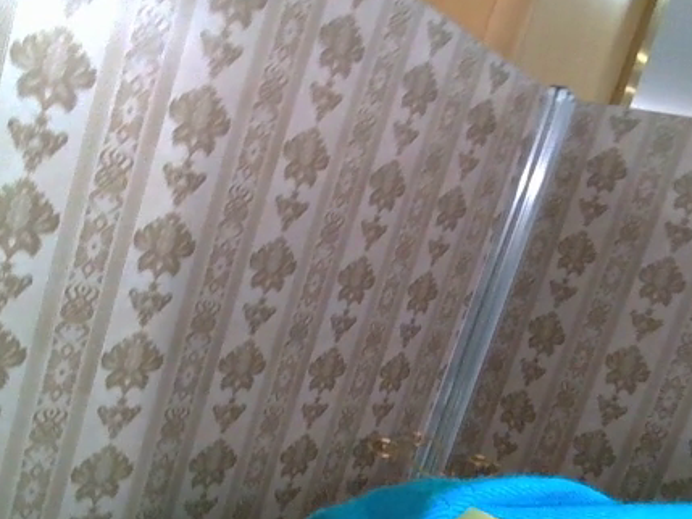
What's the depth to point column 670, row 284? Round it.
Around 85 cm.
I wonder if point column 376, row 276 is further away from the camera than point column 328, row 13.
Yes.
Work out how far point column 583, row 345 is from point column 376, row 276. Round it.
Around 34 cm.
